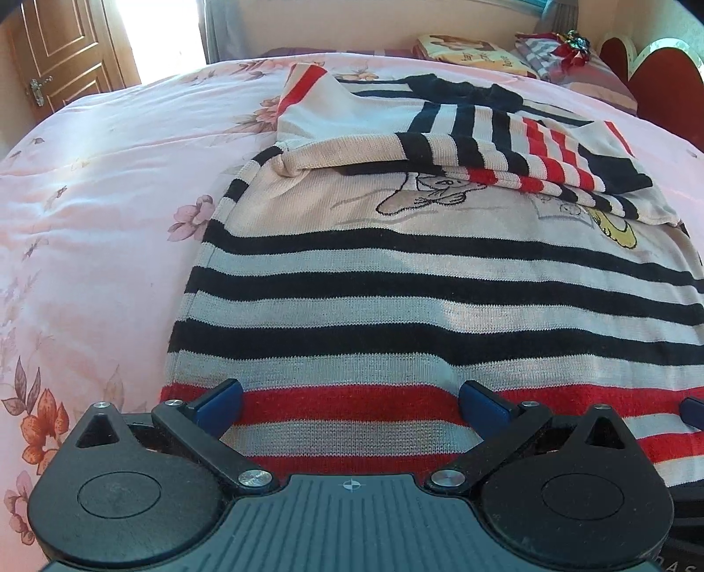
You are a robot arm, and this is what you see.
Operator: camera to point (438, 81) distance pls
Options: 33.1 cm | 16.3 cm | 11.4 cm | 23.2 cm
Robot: 33.1 cm
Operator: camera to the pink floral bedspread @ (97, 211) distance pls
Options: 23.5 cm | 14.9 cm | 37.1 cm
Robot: 23.5 cm
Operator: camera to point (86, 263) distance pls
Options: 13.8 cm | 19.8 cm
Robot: 19.8 cm
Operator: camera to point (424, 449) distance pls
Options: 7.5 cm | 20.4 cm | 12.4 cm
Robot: 12.4 cm
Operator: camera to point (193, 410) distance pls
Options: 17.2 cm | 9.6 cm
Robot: 9.6 cm
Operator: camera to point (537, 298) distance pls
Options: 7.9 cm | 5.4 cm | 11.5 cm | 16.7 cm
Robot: 16.7 cm
